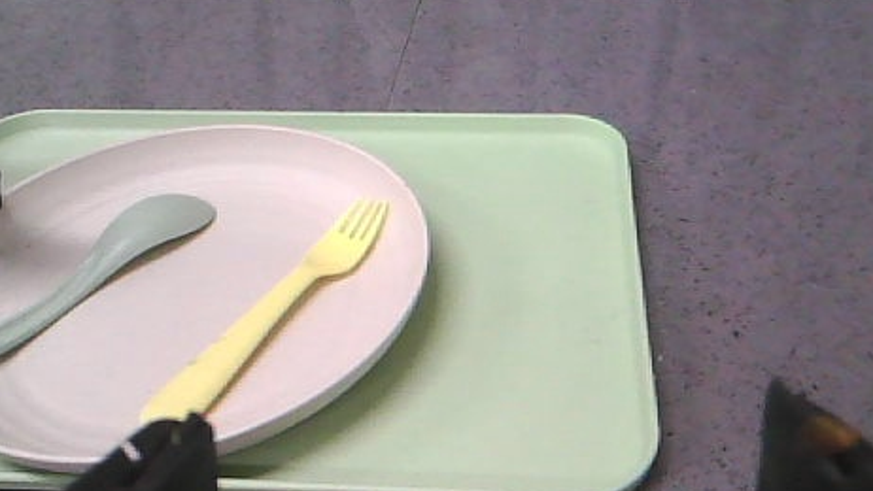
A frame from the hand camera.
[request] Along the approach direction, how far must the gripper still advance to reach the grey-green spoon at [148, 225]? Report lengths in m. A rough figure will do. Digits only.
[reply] 0.33
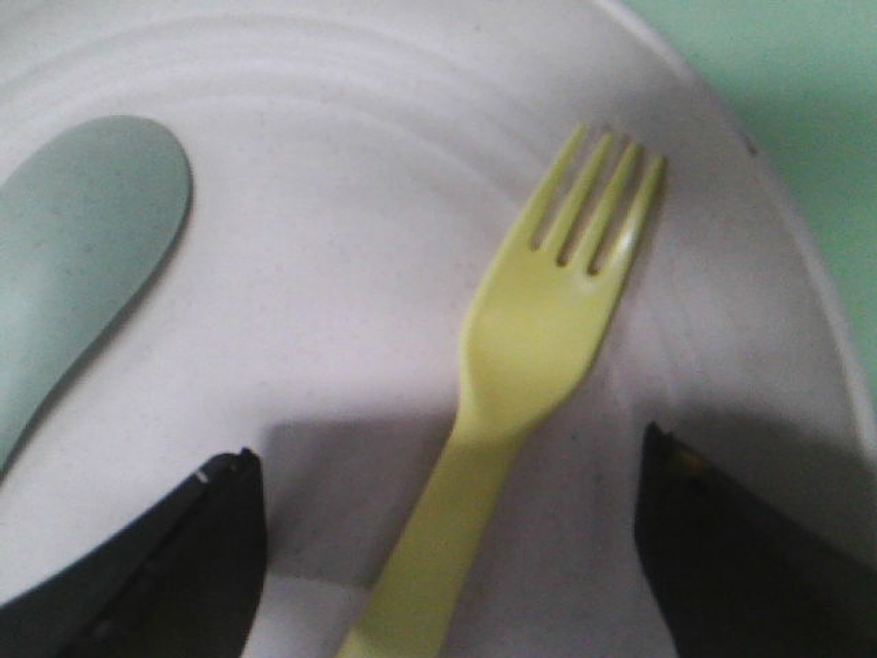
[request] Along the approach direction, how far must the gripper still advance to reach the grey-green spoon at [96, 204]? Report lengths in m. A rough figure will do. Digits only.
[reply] 0.03
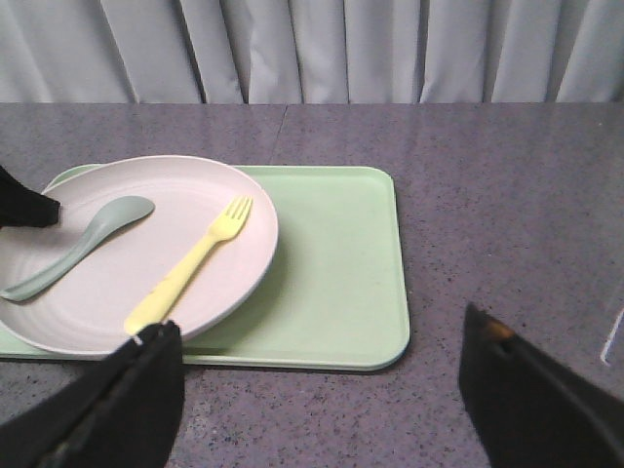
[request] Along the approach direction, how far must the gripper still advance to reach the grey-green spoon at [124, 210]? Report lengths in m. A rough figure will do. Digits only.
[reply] 0.36
